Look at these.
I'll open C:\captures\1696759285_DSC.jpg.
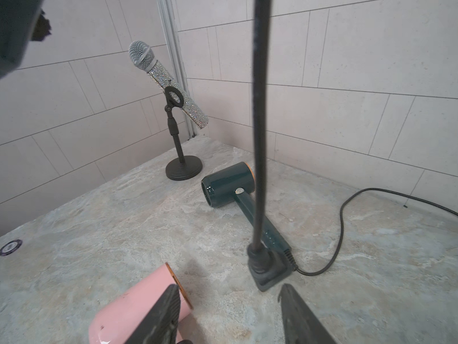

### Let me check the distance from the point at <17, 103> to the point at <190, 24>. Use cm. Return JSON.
{"answer_cm": 52.0}

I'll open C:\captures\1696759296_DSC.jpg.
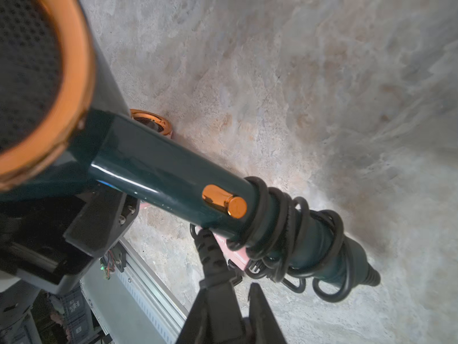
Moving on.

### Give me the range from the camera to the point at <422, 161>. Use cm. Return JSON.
{"answer_cm": 12.7}

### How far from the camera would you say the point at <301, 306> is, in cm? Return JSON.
{"answer_cm": 19.6}

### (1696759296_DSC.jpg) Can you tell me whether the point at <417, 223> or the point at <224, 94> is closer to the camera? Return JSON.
{"answer": "point at <417, 223>"}

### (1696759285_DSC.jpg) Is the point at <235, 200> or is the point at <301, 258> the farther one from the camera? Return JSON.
{"answer": "point at <235, 200>"}

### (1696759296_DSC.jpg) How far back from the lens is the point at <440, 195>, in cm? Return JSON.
{"answer_cm": 12.4}

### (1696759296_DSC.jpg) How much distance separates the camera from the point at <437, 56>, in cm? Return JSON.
{"answer_cm": 11.7}

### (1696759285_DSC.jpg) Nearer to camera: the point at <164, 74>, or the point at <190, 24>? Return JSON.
{"answer": "point at <164, 74>"}

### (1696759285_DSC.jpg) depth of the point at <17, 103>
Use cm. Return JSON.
{"answer_cm": 49.4}

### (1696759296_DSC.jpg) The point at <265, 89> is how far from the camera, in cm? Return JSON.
{"answer_cm": 18.3}

